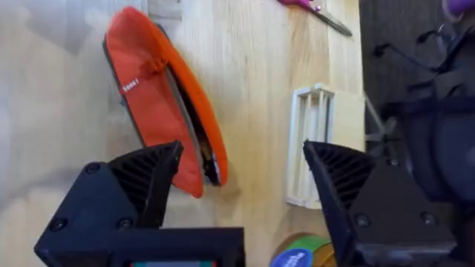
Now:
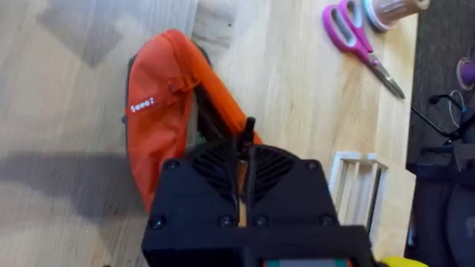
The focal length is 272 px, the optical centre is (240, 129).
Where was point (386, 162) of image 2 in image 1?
[332, 89]
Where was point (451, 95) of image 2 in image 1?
[440, 30]
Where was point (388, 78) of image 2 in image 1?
[332, 19]
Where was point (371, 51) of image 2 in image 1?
[312, 0]
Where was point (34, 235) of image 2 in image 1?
[62, 182]
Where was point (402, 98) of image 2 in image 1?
[350, 35]
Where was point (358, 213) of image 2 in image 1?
[317, 136]
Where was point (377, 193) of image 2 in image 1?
[330, 117]
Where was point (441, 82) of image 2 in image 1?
[427, 19]
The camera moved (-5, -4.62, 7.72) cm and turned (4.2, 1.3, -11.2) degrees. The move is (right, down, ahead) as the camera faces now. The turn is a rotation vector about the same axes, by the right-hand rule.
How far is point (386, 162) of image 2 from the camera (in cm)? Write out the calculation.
Match in image 1: (332, 89)
Lens distortion: small
With the camera's turn undone = (332, 89) rotated by (-4.2, -1.3, 11.2) degrees = (329, 127)
Disparity in x = 329 - 386 = -57 px
Pixels from centre = 329 - 240 = 89 px
Depth = (focal length * move right - pixels from centre * move ahead) / disparity = (272 * (-5) - 89 * 7.72) / (-57) = (-1360 - 687.08) / (-57) = -2047.08 / (-57) = 35.9 cm
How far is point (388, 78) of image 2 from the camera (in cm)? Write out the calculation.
Match in image 1: (332, 19)
Lens distortion: small
With the camera's turn undone = (332, 19) rotated by (-4.2, -1.3, 11.2) degrees = (340, 61)
Disparity in x = 340 - 388 = -48 px
Pixels from centre = 340 - 240 = 100 px
Depth = (focal length * move right - pixels from centre * move ahead) / disparity = (272 * (-5) - 100 * 7.72) / (-48) = (-1360 - 772) / (-48) = -2132 / (-48) = 44.4 cm
